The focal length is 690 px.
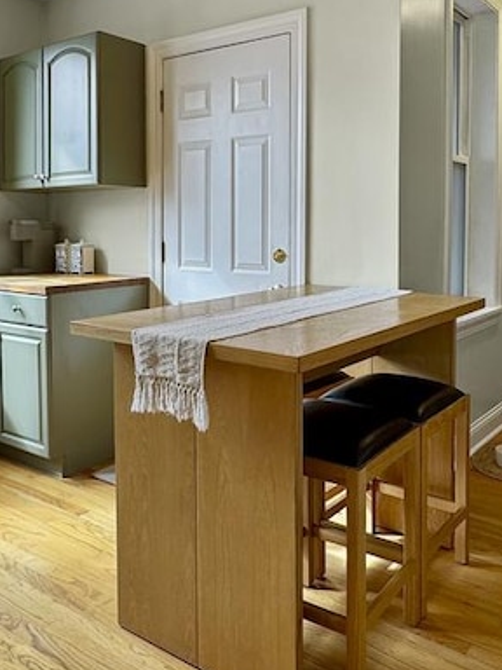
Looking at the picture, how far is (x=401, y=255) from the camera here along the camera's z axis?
2.85 metres

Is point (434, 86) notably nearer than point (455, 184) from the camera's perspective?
Yes

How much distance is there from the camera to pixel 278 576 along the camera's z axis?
1630 millimetres

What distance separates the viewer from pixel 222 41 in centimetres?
335

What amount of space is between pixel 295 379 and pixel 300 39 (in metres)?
2.05

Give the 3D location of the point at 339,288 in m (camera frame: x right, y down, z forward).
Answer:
(0.37, -0.19, 2.85)

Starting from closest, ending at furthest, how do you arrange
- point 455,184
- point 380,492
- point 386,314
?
1. point 386,314
2. point 380,492
3. point 455,184

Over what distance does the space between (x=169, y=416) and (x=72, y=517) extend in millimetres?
1345

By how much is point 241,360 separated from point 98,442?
7.19 feet

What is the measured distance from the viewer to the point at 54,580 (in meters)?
2.35

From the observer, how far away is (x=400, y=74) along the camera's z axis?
2789 millimetres

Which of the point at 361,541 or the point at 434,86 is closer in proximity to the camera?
the point at 361,541

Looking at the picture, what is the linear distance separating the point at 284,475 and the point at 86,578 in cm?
111

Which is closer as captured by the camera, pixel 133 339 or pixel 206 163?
pixel 133 339

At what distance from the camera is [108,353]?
3.53 meters

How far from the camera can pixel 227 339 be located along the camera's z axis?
167 cm

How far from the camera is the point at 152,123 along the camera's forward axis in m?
3.72

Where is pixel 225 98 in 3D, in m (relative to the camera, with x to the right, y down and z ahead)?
(-0.12, -1.15, 3.39)

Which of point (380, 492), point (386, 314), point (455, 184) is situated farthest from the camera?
point (455, 184)

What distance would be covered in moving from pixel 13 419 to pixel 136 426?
5.98ft

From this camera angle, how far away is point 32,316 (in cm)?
335

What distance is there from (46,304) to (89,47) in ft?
4.38

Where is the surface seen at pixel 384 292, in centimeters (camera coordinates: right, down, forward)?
(51, -16, 263)
